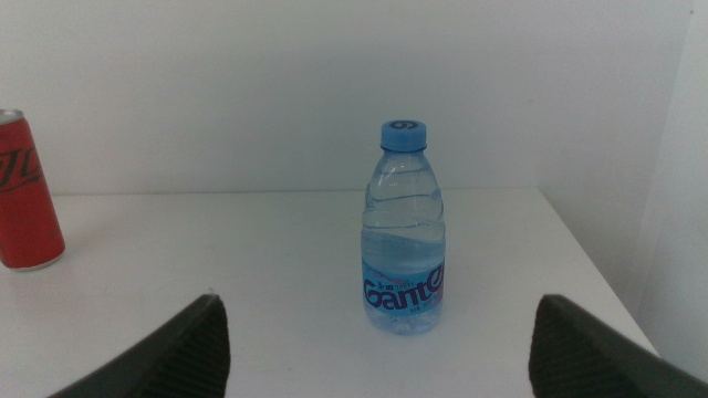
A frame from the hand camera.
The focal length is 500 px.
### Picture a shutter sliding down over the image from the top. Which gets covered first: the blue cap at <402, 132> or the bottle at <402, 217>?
the blue cap

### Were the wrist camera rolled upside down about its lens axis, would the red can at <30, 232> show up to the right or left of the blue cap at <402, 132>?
right

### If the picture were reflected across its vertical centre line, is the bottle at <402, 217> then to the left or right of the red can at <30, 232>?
left

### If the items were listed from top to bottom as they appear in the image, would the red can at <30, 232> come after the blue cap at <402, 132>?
yes

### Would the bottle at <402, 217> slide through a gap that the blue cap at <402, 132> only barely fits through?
no

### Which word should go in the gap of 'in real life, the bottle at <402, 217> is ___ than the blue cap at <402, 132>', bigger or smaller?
bigger

